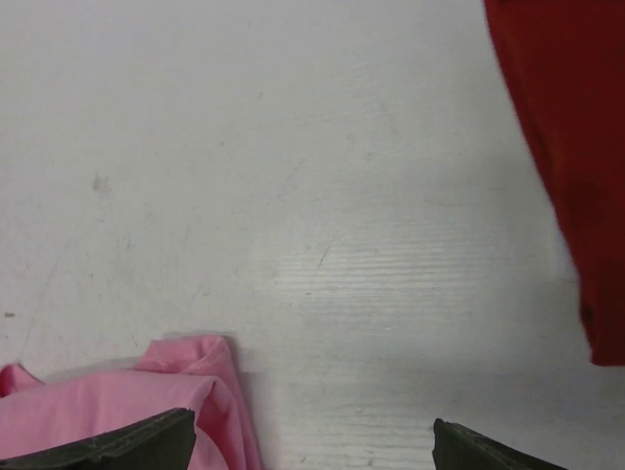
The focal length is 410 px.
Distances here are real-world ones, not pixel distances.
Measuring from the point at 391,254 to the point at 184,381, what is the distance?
123 millimetres

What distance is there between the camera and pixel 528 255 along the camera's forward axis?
0.178 meters

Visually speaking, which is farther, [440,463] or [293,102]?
[293,102]

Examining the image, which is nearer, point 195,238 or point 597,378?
point 597,378

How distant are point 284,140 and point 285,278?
0.073m

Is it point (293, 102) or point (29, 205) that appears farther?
point (29, 205)

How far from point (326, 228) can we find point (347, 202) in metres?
0.017

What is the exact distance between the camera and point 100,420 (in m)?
0.238

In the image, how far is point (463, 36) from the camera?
18.6cm

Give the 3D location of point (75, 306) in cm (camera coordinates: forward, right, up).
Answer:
(27.3, -15.8, -4.7)

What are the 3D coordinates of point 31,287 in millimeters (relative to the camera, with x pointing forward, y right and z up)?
(288, -198, -37)

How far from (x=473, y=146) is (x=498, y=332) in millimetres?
84

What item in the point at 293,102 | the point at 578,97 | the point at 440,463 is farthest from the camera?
the point at 293,102

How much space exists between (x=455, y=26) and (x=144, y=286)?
22.1 cm

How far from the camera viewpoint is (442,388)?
192mm

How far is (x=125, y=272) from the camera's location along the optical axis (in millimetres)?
257

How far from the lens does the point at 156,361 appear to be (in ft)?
0.798

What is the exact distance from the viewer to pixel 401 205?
19.7 centimetres

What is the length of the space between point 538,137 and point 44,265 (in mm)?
310

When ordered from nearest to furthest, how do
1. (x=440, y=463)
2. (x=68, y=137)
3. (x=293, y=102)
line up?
(x=440, y=463) → (x=293, y=102) → (x=68, y=137)

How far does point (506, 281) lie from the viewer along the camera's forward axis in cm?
18.1

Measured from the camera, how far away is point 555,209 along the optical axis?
17.4 centimetres

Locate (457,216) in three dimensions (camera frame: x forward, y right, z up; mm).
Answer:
(188, 66, 9)
